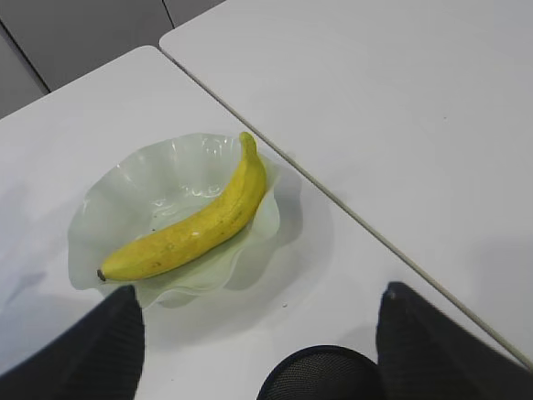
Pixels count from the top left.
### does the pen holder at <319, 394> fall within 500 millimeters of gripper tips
yes

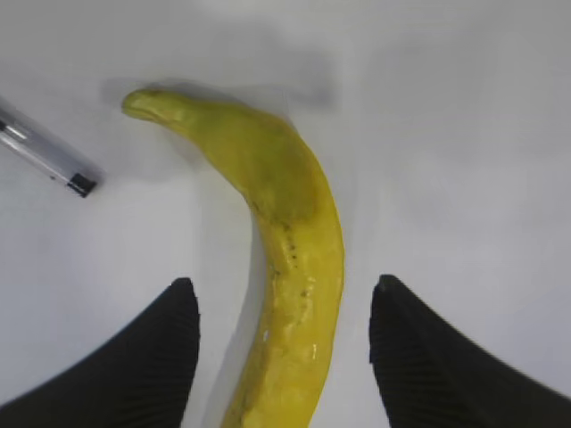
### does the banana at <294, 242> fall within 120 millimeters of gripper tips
yes

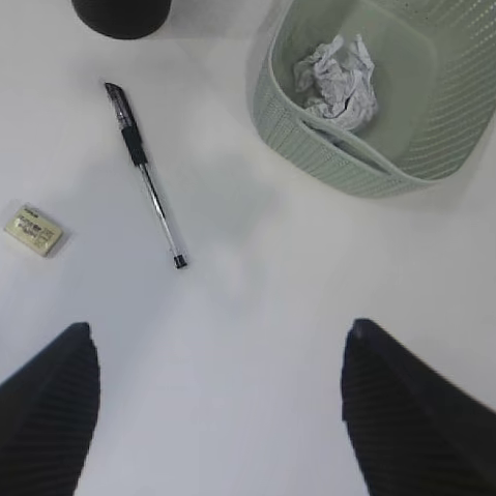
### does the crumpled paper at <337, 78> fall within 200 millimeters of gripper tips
no

